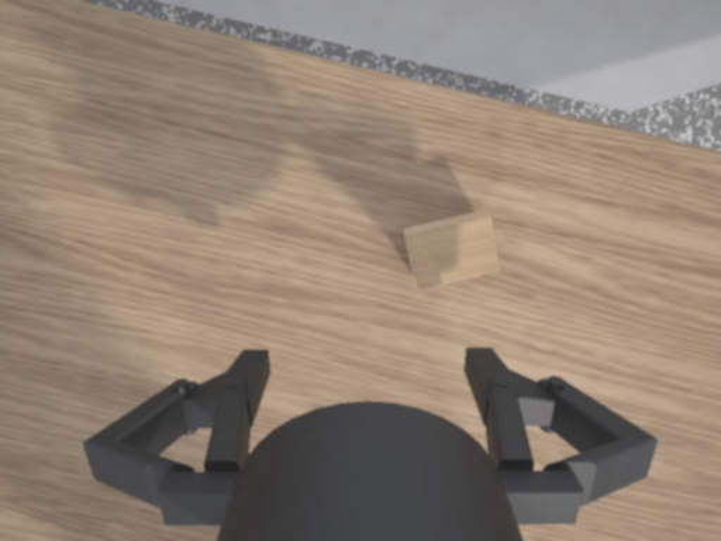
Give me the depth of the block near (452, 250). Tell me briefly.
16.3 cm from the camera.
Depth reading at point (333, 292)? Tell me briefly.
Looks like 19.6 cm.
How much distance separates the camera from point (554, 343)? Answer in a sentence.
Its depth is about 19.5 cm.
distance from camera to point (224, 2)? Tell me briefly.
Approximately 71.5 cm.
Say which is more distant from the camera: point (549, 426) or point (462, 317). Answer in a sentence.
Point (462, 317) is deeper.
Looking at this photo, what's the depth of point (72, 400)? Tell me briefly.
About 21.1 cm from the camera.
Next, the distance between point (554, 343) and the block near (452, 250). Tell me briefly.
Somewhere around 7.4 cm.
What is the Euclidean distance between point (333, 292) and point (549, 426)? Tell me briefly.
10.5 cm or so.
